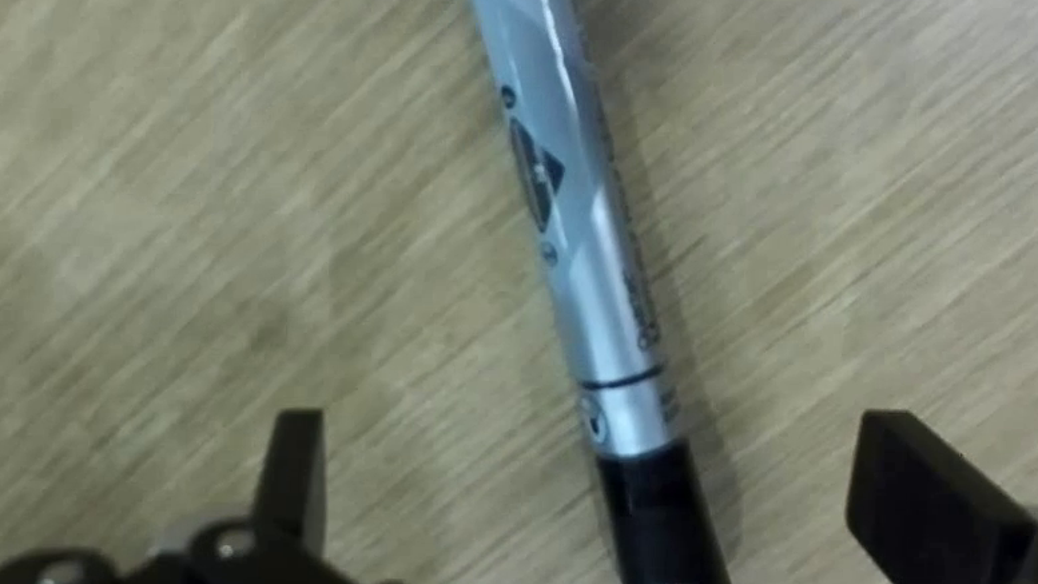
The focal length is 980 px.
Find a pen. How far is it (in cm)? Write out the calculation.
Pixel: (675, 577)
Endpoints: (539, 251), (630, 227)
Span in the image = sqrt((630 - 539)^2 + (251 - 227)^2) = 94 px
Actual span: about 1.5 cm
Depth = focal length * actual span / span in the image = 980 * 1.5 / 94 = 15.6 cm
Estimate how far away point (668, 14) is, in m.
0.167
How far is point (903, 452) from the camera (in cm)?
14.3
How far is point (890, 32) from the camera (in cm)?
16.8
